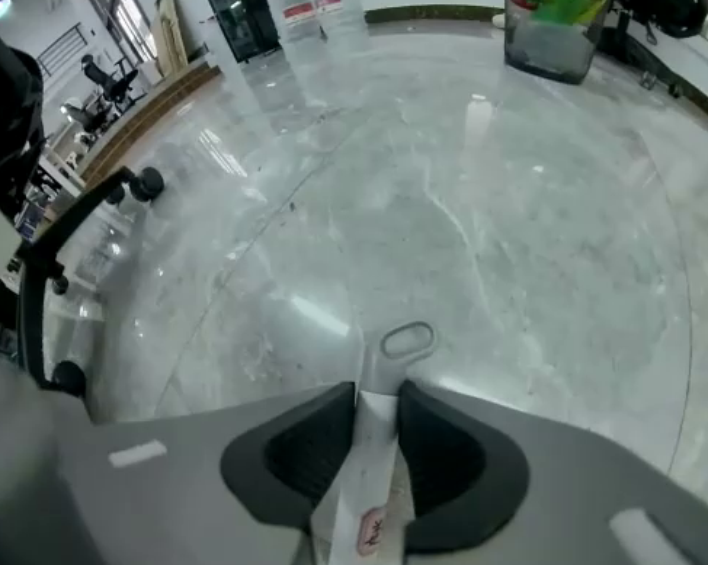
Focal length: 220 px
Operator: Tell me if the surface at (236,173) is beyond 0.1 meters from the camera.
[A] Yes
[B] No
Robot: A
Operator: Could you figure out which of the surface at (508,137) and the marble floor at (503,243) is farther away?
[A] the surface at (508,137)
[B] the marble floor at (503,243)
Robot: A
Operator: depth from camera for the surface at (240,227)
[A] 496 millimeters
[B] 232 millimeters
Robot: B
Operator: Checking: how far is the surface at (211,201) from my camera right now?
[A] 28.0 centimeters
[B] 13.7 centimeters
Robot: A
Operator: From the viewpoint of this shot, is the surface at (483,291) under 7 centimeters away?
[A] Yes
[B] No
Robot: B
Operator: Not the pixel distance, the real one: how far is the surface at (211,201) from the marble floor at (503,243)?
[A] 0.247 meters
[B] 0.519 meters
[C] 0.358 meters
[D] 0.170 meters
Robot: C
